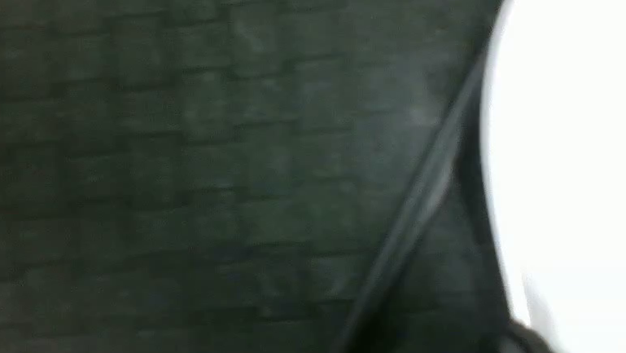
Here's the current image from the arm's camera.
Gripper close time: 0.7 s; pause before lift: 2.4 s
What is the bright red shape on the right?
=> The large shape on the right is white, not red, and it's unclear what it is.
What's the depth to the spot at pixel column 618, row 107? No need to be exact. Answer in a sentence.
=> The camera sees the spot at pixel column 618, row 107 at a depth of 13cm.
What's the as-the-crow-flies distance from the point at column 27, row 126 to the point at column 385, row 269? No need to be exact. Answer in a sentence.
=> The distance of the point at column 27, row 126 from the point at column 385, row 269 is about 7cm.
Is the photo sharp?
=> No, the photo is blurry.
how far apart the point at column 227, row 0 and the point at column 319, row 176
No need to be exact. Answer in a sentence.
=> distance from the point at column 227, row 0 to the point at column 319, row 176 is roughly 4cm
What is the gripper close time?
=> The gripper close time is 0.7 s.
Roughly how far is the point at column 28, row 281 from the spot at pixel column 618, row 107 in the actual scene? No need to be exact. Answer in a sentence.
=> Measured in 3D, the distance from the point at column 28, row 281 to the spot at pixel column 618, row 107 is 11cm.
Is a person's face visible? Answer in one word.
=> No
